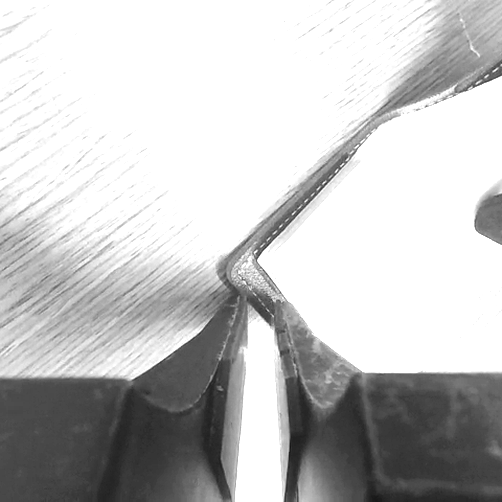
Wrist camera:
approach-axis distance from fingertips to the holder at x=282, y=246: 0.011 m
